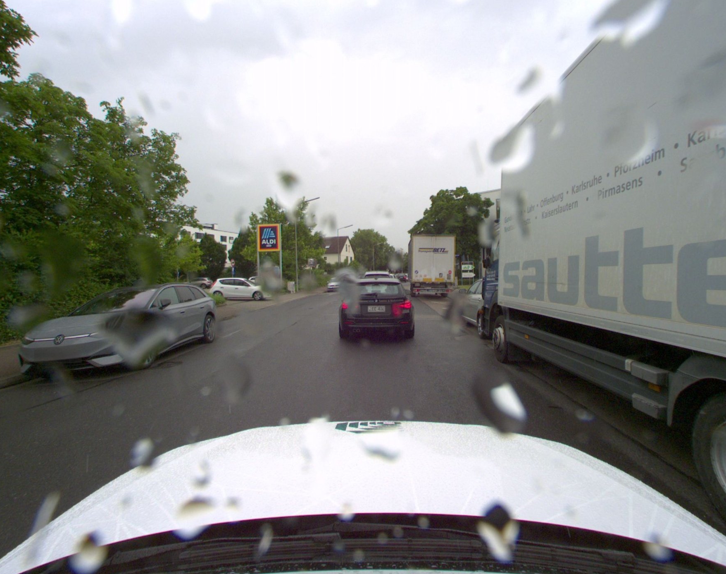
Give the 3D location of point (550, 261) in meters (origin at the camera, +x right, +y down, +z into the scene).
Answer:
(2.18, -0.30, 4.64)

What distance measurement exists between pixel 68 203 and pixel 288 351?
8.50 m

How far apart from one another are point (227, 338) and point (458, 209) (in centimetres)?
4728

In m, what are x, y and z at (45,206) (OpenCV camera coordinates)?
(-9.21, -2.30, 11.54)

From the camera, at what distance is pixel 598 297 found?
3629 mm

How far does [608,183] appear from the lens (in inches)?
137

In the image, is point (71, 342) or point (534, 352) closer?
point (534, 352)

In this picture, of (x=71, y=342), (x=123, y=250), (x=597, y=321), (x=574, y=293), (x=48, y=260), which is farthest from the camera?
(x=123, y=250)

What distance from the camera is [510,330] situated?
6322mm

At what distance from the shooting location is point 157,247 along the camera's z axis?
55.6 feet

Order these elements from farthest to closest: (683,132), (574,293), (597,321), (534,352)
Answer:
(534,352)
(574,293)
(597,321)
(683,132)

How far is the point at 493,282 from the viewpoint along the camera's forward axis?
7.50 metres

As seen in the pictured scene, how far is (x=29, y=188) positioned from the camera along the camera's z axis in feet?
41.5

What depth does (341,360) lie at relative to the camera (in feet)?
28.1

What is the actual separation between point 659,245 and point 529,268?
7.95ft

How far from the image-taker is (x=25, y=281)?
9.86 meters

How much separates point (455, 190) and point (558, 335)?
53.5 metres

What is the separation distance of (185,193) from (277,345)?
48.4 ft

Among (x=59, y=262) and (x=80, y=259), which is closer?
(x=59, y=262)

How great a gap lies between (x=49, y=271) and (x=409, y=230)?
49247 millimetres

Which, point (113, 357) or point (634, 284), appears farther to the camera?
point (113, 357)

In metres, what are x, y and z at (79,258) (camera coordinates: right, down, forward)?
(-8.27, -0.84, 11.69)

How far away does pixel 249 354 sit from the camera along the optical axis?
7.93 meters
